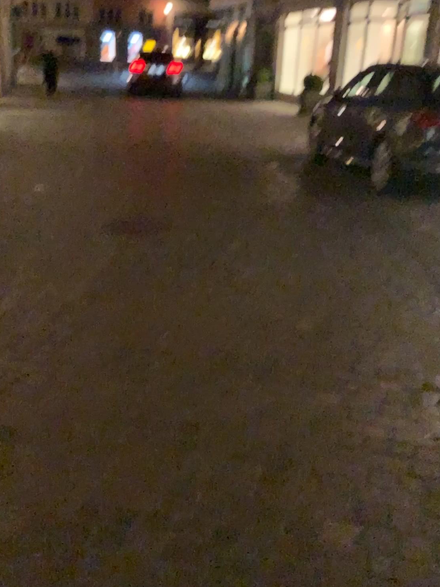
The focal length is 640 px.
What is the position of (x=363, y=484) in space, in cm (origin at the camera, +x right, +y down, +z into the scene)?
(50, 67, 223)

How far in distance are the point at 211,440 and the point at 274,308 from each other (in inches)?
59.4

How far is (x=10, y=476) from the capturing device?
2.14 metres

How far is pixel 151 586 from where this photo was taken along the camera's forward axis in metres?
1.70

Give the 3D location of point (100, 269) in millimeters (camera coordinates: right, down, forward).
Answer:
(-816, -163, 4358)

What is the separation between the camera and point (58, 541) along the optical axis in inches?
72.7

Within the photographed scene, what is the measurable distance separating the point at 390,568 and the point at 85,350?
181 centimetres

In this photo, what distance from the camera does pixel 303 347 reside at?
332 cm

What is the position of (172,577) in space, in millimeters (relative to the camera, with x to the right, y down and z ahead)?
(-131, 780, 1736)

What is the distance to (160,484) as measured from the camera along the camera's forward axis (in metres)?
2.14

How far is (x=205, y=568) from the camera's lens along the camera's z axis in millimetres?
1777

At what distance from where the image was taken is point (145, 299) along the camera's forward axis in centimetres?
384

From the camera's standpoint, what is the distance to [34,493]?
2.05 m

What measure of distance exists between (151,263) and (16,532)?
2.80 m

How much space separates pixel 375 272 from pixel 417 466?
2.45 meters

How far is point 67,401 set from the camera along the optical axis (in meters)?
2.65

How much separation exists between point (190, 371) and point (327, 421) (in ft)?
2.28

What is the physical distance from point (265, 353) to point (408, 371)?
71cm
